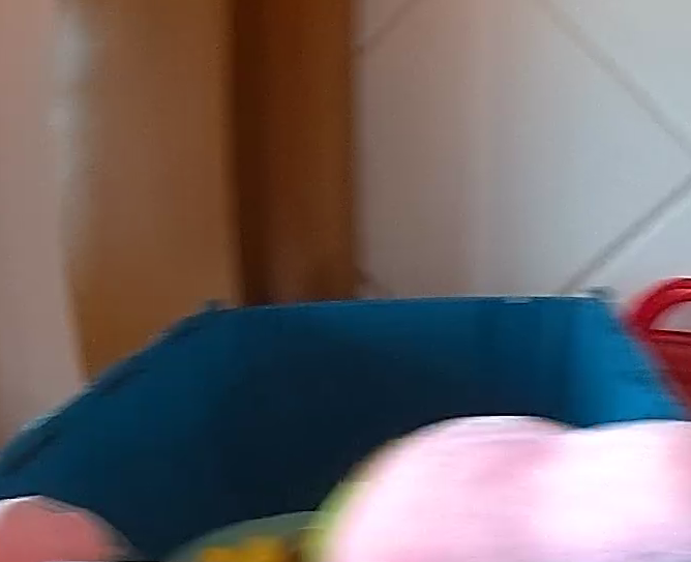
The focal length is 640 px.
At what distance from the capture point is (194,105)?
2.400 ft

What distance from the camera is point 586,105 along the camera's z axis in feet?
2.34

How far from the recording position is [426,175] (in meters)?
0.80

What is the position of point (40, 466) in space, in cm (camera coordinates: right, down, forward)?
(-20.2, 10.0, 36.4)

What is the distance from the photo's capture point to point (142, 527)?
0.45m

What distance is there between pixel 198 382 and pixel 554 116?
1.645 ft

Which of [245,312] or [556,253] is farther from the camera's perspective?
[556,253]

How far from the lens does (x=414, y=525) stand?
0.23 metres

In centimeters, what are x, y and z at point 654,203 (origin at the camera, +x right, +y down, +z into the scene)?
(35.9, -10.7, 70.0)

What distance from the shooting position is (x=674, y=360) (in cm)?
60.0

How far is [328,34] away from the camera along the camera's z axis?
2.337ft

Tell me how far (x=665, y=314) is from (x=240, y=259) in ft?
1.68

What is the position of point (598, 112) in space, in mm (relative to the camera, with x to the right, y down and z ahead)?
(285, -215, 708)

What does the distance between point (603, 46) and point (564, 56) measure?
4.9cm

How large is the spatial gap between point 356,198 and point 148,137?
0.935 ft

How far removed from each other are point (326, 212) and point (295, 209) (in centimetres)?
4.0

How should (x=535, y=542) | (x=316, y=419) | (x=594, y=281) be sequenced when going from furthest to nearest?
(x=594, y=281)
(x=316, y=419)
(x=535, y=542)

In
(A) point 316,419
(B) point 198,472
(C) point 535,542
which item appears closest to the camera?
(C) point 535,542

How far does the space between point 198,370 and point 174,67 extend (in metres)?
0.38

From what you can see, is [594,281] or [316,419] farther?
[594,281]

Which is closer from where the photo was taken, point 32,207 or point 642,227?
point 642,227

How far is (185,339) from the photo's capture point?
585 millimetres

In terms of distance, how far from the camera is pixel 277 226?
2.556 ft
